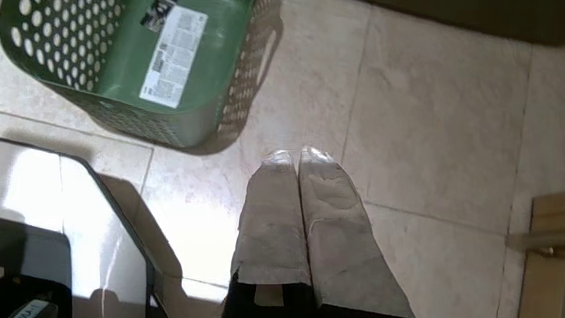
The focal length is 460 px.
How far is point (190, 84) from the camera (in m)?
0.818
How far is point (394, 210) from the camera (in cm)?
81.5
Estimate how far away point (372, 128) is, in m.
0.842
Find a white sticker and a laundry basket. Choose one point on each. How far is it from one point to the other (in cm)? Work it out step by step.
White sticker: at (187, 20), depth ≈ 83.9 cm
Laundry basket: at (127, 1), depth ≈ 81.1 cm
Difference in the image plane ≈ 10.6 cm
Depth difference = 83.9 − 81.1 = 2.8 cm
Straight-line distance = √(difference in the image plane² + depth difference²) = √(10.6² + 2.8²) = 11.0 cm
